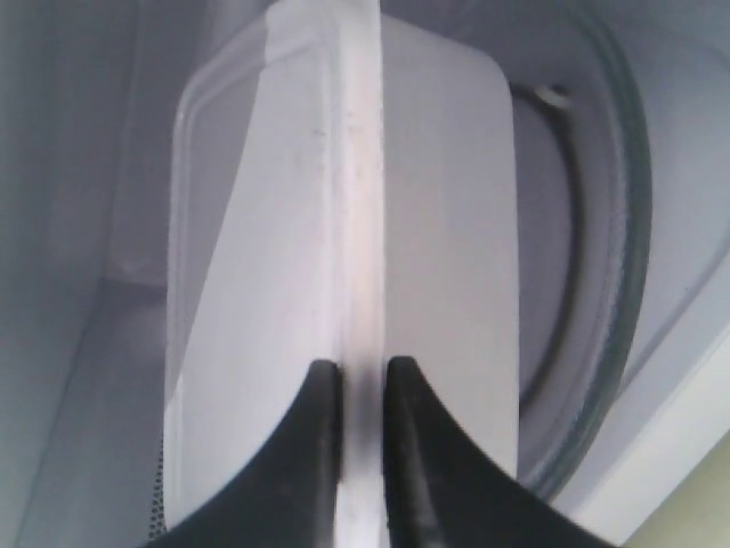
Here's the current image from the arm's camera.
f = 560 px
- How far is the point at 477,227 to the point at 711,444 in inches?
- About 3.9 inches apart.
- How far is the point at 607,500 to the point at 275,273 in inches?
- About 5.2 inches apart.
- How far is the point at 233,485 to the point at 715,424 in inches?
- About 6.2 inches apart.
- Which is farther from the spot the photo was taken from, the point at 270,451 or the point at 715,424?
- The point at 715,424 lies farther out.
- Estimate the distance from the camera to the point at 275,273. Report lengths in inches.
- Maybe 6.6 inches.
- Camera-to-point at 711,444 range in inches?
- I'd estimate 7.0 inches.
